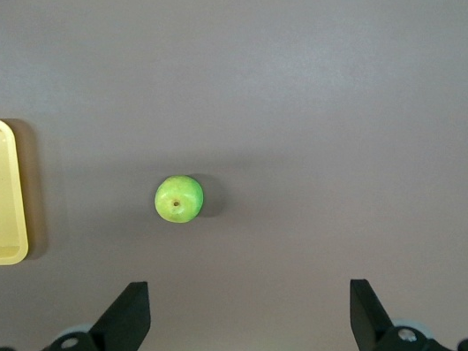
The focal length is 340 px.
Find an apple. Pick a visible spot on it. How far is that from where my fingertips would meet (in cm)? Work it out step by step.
Where the fingertips would meet: at (249, 286), depth ≈ 16.4 cm
Apple: at (178, 198), depth ≈ 56.8 cm
Ahead = object depth - fingertip depth = 56.8 - 16.4 = 40.4 cm
Right of the fingertips ≈ -14.4 cm
Down from the fingertips ≈ 0.0 cm
Total distance = √(ahead² + right² + down²) = √(40.4² + (-14.4)² + 0.0²) = 42.9 cm
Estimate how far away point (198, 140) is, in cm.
61.9
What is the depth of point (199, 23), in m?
0.59
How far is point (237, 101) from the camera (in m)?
0.61
